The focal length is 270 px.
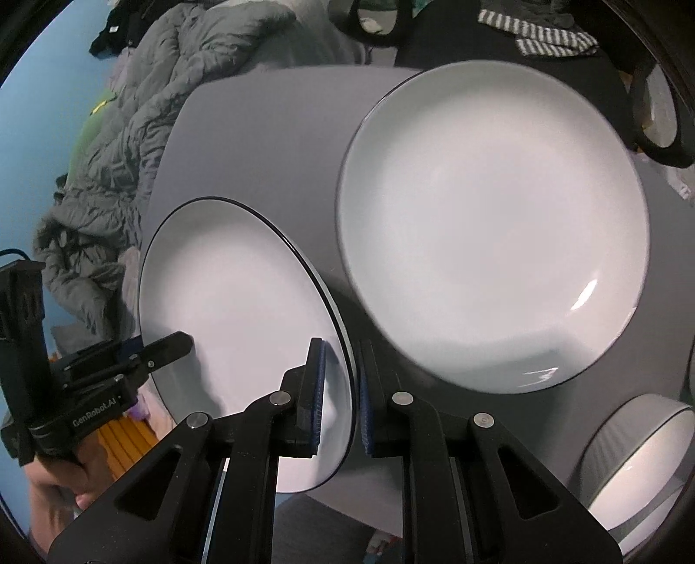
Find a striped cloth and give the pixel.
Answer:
(547, 39)

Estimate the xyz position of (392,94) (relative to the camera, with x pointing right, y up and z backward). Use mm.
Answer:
(28, 98, -112)

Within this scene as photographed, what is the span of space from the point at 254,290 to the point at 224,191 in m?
0.124

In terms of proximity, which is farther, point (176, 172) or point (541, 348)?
point (176, 172)

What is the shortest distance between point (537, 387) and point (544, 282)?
0.181 ft

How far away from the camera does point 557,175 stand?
99 millimetres

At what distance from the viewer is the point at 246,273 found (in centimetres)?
14.3

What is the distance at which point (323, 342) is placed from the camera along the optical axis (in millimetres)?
113

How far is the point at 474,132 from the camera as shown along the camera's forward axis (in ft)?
0.375

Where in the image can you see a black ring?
[655, 113]

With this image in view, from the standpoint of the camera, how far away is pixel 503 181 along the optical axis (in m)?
0.117

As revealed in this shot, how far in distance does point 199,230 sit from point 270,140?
0.101 meters

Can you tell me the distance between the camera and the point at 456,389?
0.486ft

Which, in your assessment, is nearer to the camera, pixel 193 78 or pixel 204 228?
pixel 204 228

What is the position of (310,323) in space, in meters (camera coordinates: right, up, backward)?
(-0.013, -0.020, -0.127)

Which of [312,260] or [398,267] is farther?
[312,260]

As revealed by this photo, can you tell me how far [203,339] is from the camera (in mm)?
166

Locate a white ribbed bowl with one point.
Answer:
(639, 460)

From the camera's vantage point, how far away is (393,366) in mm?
164

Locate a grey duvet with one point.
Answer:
(130, 129)
